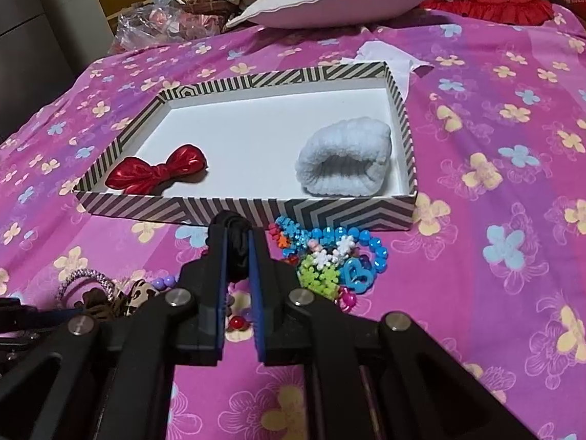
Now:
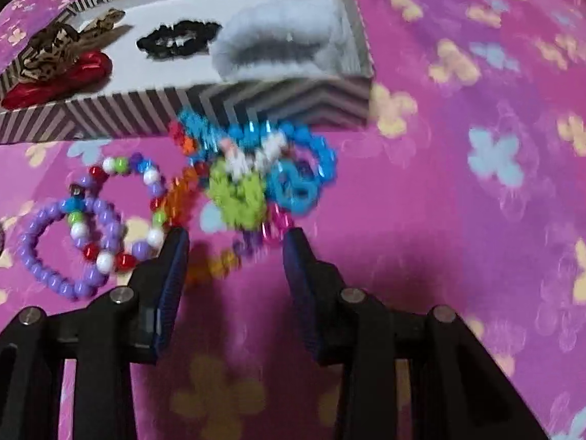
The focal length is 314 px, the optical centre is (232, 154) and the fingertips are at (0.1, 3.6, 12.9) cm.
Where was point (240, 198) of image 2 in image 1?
[321, 281]
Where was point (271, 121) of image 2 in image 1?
[343, 226]
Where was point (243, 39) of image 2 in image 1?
[317, 158]
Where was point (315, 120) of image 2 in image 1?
[373, 225]
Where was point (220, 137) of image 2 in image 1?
[308, 237]
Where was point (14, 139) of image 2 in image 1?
[119, 215]
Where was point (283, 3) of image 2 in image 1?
[345, 127]
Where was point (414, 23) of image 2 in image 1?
[454, 134]
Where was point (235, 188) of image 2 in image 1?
[318, 274]
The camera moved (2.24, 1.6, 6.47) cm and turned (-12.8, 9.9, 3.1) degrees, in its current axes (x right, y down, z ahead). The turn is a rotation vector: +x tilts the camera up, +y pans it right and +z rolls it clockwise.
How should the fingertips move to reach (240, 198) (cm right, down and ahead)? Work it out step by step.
Same point in image 1: (321, 281)
Lens distortion: too large to triangulate
Depth ≈ 13.3 cm
Right of the camera = (x - centre x) * depth / focal length = (240 - 232) * 13.3 / 314 = 0.3 cm
Down from the camera = (y - centre y) * depth / focal length = (198 - 154) * 13.3 / 314 = 1.9 cm
Offset = (right, down, depth) - fingertips = (0.3, 1.9, 13.3) - (0.1, 3.6, 12.9) = (0.2, -1.7, 0.4) cm
Would closing now pinch that exact spot? maybe
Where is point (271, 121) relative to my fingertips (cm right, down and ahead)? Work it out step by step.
Same point in image 1: (343, 226)
Lens distortion: too large to triangulate
Depth ≈ 16.3 cm
Right of the camera = (x - centre x) * depth / focal length = (271 - 232) * 16.3 / 314 = 2.0 cm
Down from the camera = (y - centre y) * depth / focal length = (121 - 154) * 16.3 / 314 = -1.7 cm
Offset = (right, down, depth) - fingertips = (2.0, -1.7, 16.3) - (0.1, 3.6, 12.9) = (1.9, -5.3, 3.4) cm
Would closing now pinch that exact spot? no
